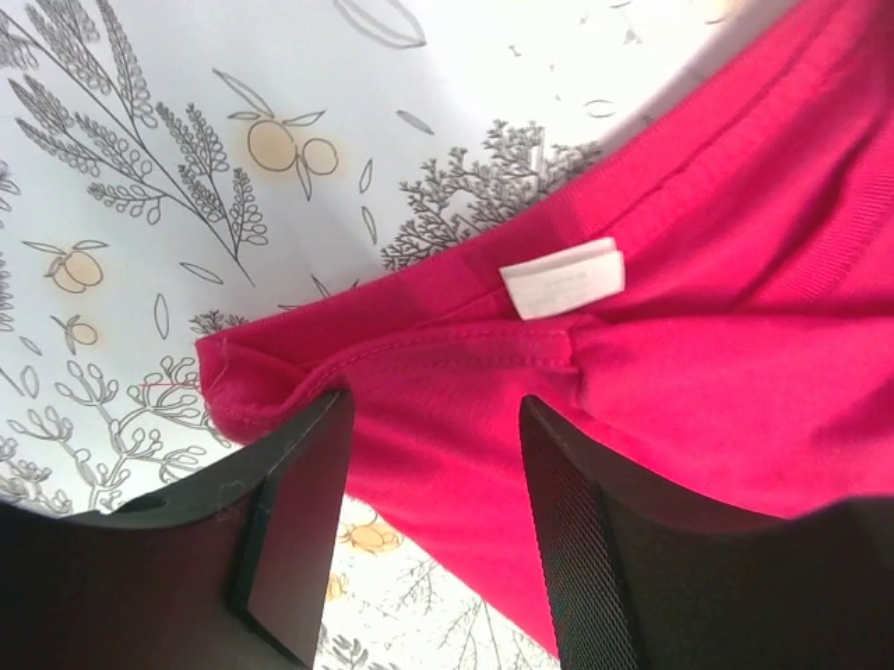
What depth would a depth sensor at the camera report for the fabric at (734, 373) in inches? From the viewpoint of this photo, the fabric at (734, 373) is 6.0 inches away.
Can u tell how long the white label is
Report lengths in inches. In the real world, the longest dimension of the white label is about 1.1 inches.
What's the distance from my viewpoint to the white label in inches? From the lens, the white label is about 5.4 inches away.
